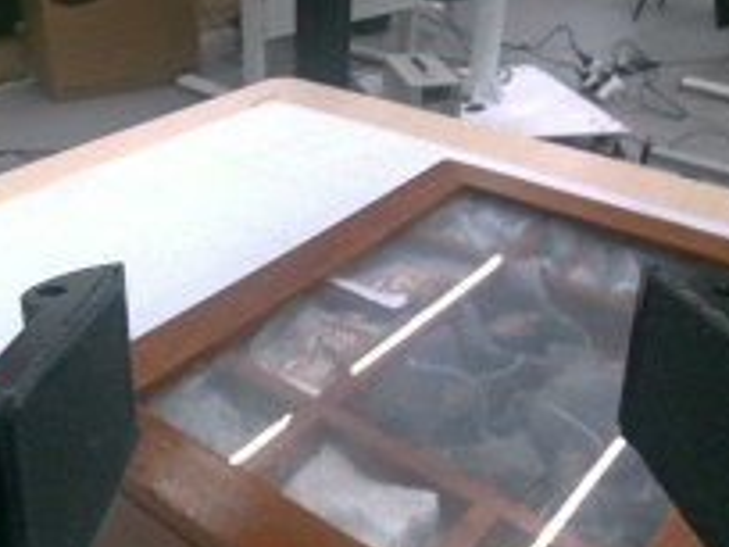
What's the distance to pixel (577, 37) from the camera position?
3.19 meters

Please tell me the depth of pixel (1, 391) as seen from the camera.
0.07 meters

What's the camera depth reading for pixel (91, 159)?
0.58 meters

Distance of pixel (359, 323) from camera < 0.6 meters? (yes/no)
yes

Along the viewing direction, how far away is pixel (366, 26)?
2.95 meters

